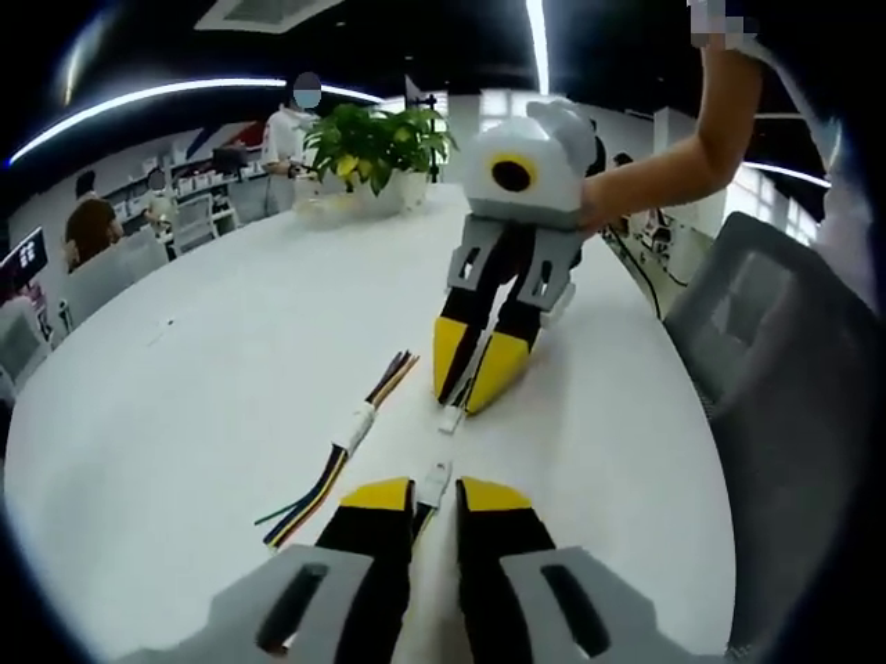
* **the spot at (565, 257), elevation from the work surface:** 3.3 inches
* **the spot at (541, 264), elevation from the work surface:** 3.0 inches
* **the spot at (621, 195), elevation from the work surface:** 5.0 inches
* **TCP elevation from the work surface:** 0.9 inches
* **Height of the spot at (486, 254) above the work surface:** 3.0 inches
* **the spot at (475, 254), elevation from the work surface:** 2.9 inches
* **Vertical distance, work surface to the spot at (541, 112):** 6.9 inches
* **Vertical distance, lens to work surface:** 5.3 inches
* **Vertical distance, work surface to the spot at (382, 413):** 0.0 inches
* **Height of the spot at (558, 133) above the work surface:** 6.3 inches
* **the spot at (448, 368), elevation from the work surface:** 1.0 inches
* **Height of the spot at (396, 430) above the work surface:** 0.0 inches
